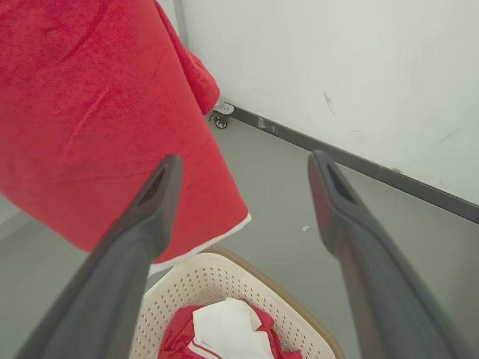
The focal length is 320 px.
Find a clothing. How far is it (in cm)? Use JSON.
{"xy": [221, 349], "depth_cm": 49.0}
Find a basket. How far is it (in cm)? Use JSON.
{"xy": [216, 277], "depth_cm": 53.7}
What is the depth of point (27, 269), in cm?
73.1
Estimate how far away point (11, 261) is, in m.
0.76
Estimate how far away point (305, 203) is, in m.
0.78
